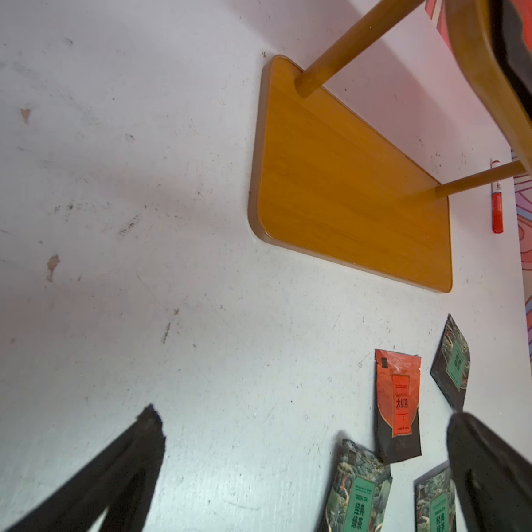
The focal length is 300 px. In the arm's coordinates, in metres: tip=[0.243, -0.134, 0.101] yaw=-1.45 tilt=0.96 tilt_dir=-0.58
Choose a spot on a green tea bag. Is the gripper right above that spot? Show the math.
Green tea bag: pixel (358, 494)
Where the gripper would land: (192, 389)
Error right in the image ≈ 0.131 m
Error up in the image ≈ -0.085 m
Image right, in the arm's axes = (cos(yaw), sin(yaw)) = (cos(-1.45), sin(-1.45)) = (0.121, -0.993)
Image up, in the arm's axes = (-sin(yaw), cos(yaw)) = (0.993, 0.121)
Move = error right · image right + error up · image up = 0.131 · (0.121, -0.993) + (-0.085) · (0.993, 0.121) = (-0.069, -0.140) m
Goal = tip + move = (0.243, -0.134) + (-0.069, -0.140) = (0.174, -0.274) m
Length of the move = √((-0.069)² + (-0.140)²) = 0.156 m
Lined up (within 0.02 m)? 0.156 ≥ 0.02, so no
